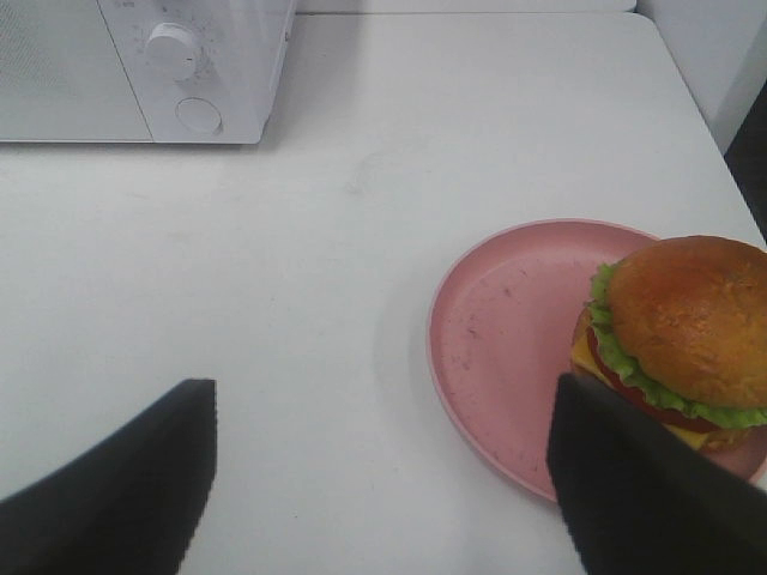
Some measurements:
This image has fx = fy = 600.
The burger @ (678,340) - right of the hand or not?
Yes
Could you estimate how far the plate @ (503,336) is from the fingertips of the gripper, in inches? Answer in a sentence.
Measured from the fingertips, the plate @ (503,336) is 11.3 in away.
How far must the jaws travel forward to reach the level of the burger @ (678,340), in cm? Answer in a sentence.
Along the gripper's pointing direction, the burger @ (678,340) lies ahead of the fingertips by 13.1 cm.
